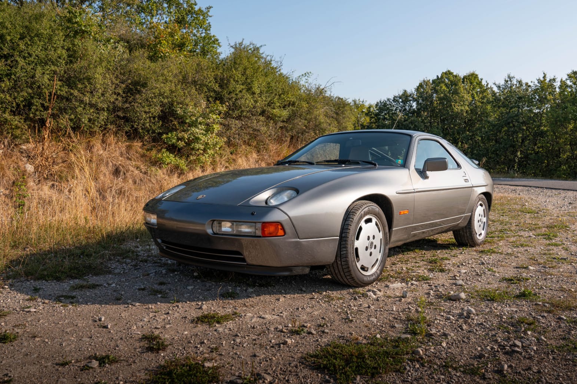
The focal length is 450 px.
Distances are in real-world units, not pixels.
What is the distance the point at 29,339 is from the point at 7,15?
8.91 m

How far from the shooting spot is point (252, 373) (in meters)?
2.33

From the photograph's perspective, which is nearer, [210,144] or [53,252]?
[53,252]

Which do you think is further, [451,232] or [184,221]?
[451,232]

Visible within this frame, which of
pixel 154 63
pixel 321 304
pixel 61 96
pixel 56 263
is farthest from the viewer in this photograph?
pixel 154 63

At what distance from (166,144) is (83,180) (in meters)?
3.88

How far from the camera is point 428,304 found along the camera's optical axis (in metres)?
3.44

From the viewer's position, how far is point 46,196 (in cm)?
772

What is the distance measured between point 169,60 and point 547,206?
34.1 feet

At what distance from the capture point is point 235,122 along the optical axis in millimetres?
13620

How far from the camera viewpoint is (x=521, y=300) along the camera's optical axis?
3.47 meters

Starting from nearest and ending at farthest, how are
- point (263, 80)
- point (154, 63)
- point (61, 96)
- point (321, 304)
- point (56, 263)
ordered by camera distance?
point (321, 304) → point (56, 263) → point (61, 96) → point (154, 63) → point (263, 80)

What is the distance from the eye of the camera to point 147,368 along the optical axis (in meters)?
2.39

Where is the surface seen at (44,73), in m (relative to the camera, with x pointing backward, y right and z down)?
(-9.52, -4.98, -2.42)

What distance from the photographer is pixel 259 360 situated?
2478mm

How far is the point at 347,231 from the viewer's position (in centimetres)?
368

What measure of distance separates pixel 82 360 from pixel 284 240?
1510mm

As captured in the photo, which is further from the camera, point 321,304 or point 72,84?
point 72,84

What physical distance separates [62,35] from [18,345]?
30.2 ft

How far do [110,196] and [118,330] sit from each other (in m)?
5.59

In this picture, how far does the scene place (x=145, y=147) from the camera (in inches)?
457

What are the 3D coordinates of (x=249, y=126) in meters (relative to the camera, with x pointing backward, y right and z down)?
(-14.15, -1.21, -2.04)

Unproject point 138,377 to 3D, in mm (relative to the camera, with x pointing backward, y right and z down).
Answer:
(-2277, -737, 919)
